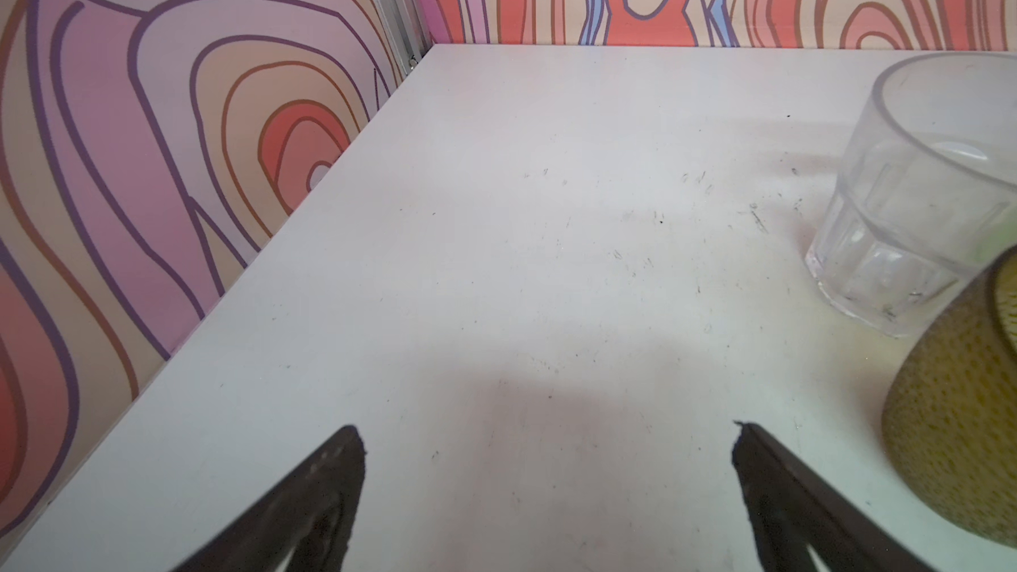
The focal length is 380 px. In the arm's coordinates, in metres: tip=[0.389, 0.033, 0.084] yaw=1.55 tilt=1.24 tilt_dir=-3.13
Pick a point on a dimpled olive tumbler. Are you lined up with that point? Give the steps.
Dimpled olive tumbler: at (986, 412)
Where the gripper would land, going straight down: (559, 517)
Error right in the picture ~ 0.117 m
Error up in the picture ~ 0.008 m
Picture right, in the arm's axes = (cos(yaw), sin(yaw)) = (cos(1.55), sin(1.55)) = (0.021, 1.000)
Picture up, in the arm's axes = (-sin(yaw), cos(yaw)) = (-1.000, 0.021)
Move = error right * picture right + error up * picture up = 0.117 * (0.021, 1.000) + 0.008 * (-1.000, 0.021) = (-0.006, 0.117) m
Target = tip + move = (0.389, 0.033) + (-0.006, 0.117) = (0.383, 0.150) m
Length of the move = sqrt((-0.006)**2 + 0.117**2) = 0.117 m
Lined up (within 0.02 m)? 0.117 >= 0.02, so no
